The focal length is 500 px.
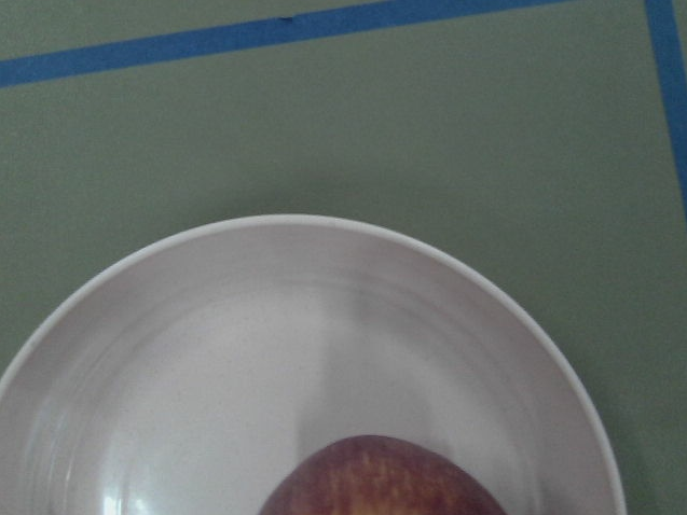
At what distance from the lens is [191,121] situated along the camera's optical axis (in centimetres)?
18.4

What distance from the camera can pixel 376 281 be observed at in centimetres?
16.5

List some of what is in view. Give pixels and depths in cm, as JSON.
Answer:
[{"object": "plate", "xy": [269, 355], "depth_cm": 17.2}]

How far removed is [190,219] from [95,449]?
0.279ft

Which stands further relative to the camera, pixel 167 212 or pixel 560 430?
pixel 167 212

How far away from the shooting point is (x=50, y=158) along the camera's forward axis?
0.18 m

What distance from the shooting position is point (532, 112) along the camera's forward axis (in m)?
0.18

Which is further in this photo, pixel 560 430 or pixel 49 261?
pixel 49 261

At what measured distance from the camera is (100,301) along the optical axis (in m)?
0.16

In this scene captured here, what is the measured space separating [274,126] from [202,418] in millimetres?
107

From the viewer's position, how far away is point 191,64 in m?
0.18

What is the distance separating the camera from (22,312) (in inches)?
7.20

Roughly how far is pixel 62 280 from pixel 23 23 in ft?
0.32

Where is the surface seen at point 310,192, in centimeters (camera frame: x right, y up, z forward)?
(-1.2, 2.4, 18.2)

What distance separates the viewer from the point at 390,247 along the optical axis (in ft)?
0.51

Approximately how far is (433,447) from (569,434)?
4.3 cm

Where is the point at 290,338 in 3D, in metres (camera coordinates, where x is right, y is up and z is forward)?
(-0.018, -0.028, 0.172)
